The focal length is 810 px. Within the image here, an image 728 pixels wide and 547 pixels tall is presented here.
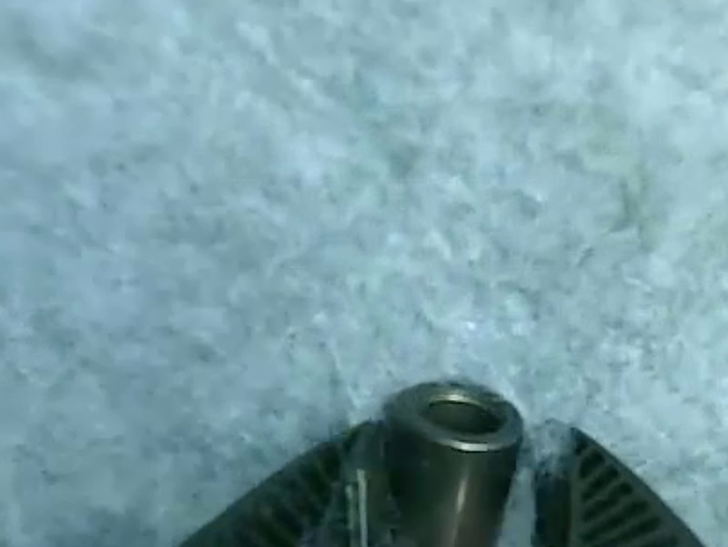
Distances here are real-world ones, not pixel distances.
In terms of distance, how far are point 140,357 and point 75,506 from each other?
29 mm

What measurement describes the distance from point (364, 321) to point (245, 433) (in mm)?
27

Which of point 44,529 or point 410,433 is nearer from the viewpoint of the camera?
point 410,433

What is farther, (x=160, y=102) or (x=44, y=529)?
(x=44, y=529)

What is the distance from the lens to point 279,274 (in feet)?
0.391

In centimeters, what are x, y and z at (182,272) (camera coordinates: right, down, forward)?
(-2.6, 0.0, 12.1)

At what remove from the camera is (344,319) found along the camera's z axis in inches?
4.73

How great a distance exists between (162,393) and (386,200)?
1.81 inches

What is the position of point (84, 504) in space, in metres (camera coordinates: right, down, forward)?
(-0.044, 0.037, 0.135)

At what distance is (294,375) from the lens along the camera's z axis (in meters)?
0.124

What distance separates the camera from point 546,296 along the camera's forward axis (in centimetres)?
11.5

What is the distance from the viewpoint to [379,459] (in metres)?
0.112

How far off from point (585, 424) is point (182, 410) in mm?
61

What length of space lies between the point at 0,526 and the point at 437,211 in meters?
0.088

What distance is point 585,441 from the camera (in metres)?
0.118

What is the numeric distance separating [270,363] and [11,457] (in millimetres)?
45

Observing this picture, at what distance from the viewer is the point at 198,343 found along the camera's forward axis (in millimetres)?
124

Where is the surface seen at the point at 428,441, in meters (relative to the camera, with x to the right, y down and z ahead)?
(0.008, 0.022, 0.105)

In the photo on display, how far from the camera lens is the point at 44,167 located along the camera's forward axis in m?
0.119

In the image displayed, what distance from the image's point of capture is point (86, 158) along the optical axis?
0.388 ft

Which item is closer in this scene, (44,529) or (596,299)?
(596,299)
